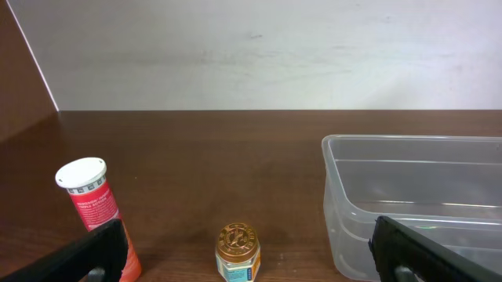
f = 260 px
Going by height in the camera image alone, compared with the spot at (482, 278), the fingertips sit higher.
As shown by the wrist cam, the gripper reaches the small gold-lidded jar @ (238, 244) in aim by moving down.
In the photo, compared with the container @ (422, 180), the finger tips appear lower.
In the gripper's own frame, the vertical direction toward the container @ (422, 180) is down.
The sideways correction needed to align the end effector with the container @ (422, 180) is 213 mm right.
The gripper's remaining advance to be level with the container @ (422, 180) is 192 mm.
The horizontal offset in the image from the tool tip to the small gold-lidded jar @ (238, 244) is 13 mm left.
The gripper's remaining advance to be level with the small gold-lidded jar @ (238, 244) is 100 mm.
